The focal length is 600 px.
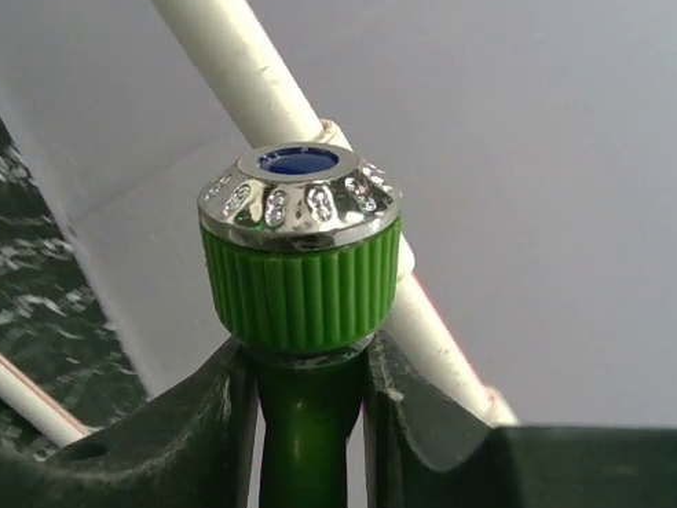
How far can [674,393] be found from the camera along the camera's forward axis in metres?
0.602

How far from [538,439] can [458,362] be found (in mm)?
228

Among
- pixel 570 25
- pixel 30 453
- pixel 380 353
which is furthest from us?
pixel 570 25

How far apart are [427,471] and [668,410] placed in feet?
2.203

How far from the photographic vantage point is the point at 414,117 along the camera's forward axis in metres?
0.625

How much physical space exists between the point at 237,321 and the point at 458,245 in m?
0.544

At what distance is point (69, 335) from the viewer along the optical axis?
0.621 meters

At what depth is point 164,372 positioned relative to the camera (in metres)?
0.706

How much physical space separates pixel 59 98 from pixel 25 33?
0.085 metres

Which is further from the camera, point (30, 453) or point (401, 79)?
point (401, 79)

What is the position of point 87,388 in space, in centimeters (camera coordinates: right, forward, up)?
(-25.7, 60.7, -13.8)

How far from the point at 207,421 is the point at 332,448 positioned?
0.040 metres

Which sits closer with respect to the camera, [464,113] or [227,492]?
[227,492]

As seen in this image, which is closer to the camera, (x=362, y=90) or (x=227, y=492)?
(x=227, y=492)

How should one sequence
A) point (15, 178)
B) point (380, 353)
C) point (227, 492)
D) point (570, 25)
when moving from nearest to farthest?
point (227, 492), point (380, 353), point (570, 25), point (15, 178)

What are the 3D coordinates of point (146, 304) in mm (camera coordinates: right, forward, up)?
(-226, 701, -60)

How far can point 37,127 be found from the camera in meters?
0.703

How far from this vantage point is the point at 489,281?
62.9 cm

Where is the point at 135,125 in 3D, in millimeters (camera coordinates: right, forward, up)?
(-230, 682, 145)

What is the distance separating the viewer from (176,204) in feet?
2.237

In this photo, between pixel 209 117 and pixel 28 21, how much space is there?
248 millimetres

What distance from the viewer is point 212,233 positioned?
102 millimetres

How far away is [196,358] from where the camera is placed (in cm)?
69.9
